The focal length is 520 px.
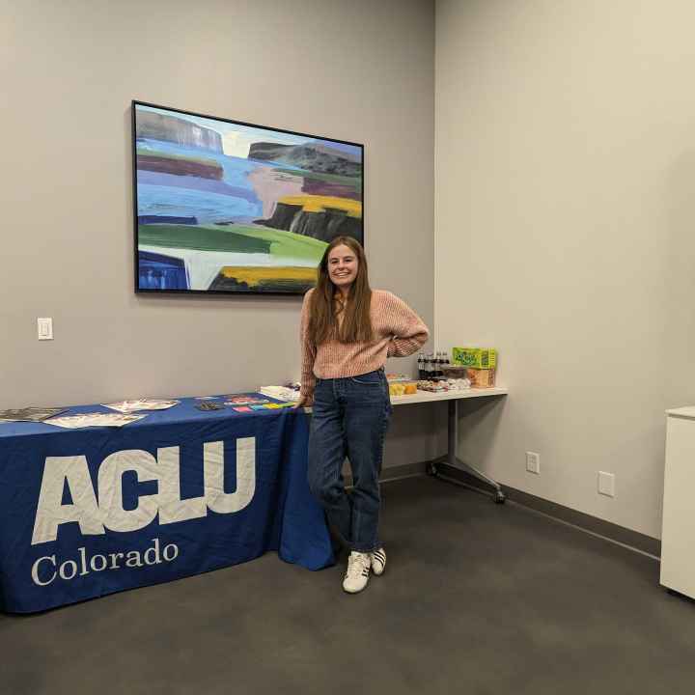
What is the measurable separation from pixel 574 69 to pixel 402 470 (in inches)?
102

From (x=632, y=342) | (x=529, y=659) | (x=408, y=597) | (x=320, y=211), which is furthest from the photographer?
(x=320, y=211)

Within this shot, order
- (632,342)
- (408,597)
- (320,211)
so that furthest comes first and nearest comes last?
(320,211), (632,342), (408,597)

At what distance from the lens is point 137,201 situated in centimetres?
258

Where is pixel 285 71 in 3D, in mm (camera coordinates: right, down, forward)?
(-362, -1600, 3018)

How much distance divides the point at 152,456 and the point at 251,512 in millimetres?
516

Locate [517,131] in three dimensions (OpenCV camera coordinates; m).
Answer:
(0.99, -1.26, 3.03)

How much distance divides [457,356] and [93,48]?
2610 mm

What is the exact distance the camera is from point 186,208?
2.70 m

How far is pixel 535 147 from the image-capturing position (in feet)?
9.61

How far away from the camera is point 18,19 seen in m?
2.35

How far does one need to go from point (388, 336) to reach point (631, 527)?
1.52m

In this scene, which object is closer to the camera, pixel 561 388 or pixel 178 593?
pixel 178 593

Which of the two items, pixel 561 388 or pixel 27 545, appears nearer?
pixel 27 545

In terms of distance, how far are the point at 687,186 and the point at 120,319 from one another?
2691mm

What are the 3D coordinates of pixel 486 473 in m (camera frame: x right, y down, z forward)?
(0.89, 0.81, 3.33)

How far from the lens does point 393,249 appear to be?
3455 mm

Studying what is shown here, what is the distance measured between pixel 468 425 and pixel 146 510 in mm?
2146

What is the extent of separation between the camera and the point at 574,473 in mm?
2752

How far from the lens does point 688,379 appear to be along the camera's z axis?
2.26 metres

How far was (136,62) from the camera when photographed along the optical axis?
260 cm

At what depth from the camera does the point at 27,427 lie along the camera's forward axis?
2010mm

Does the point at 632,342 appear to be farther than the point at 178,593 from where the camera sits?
Yes
